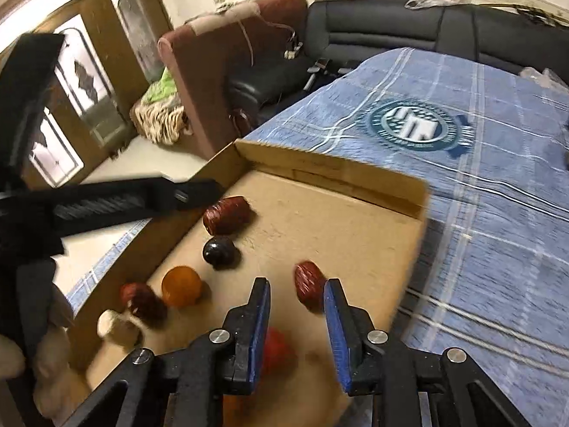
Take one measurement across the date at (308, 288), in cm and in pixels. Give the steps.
Actual size ~ 3.2 cm
Edge pixels: (306, 308), (311, 260)
Size in pixels = sqrt((311 - 306)**2 + (308 - 260)**2) = 48 px
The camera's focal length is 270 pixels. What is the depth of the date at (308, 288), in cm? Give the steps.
Depth = focal length * actual size / size in pixels = 270 * 3.2 / 48 = 18.0 cm
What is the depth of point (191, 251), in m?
0.224
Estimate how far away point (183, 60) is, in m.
1.070
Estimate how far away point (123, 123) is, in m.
2.518
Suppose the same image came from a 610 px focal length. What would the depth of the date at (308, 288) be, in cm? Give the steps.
Depth = focal length * actual size / size in pixels = 610 * 3.2 / 48 = 40.7 cm
